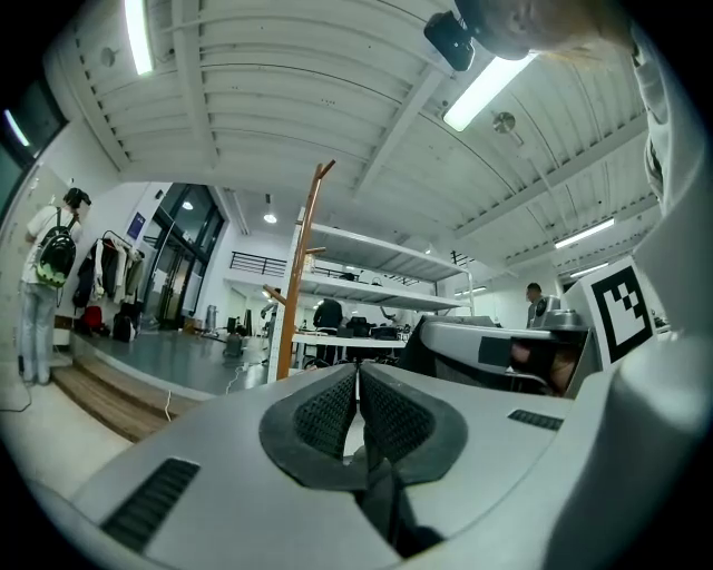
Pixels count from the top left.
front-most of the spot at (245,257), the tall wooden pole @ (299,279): the tall wooden pole @ (299,279)
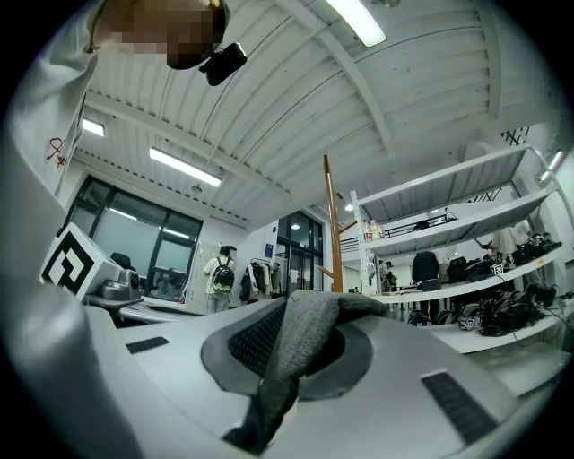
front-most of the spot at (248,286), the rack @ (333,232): the rack @ (333,232)
